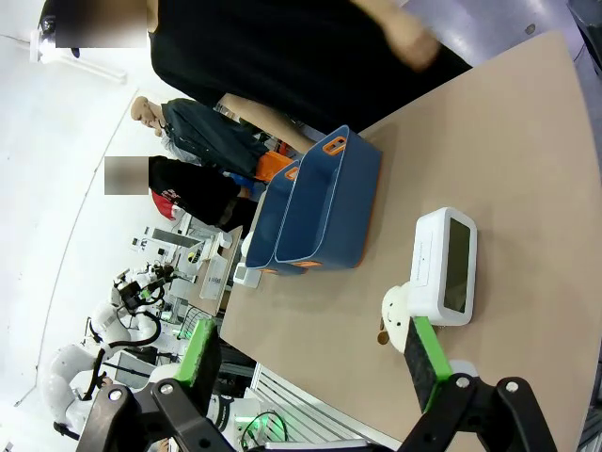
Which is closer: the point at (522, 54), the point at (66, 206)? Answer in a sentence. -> Of the point at (522, 54) and the point at (66, 206), the shallower in depth is the point at (522, 54).
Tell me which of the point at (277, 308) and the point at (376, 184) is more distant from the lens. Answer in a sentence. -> Of the point at (277, 308) and the point at (376, 184), the one with the larger depth is the point at (277, 308).
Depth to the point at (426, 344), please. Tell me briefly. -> The camera depth at the point at (426, 344) is 11.5 cm.
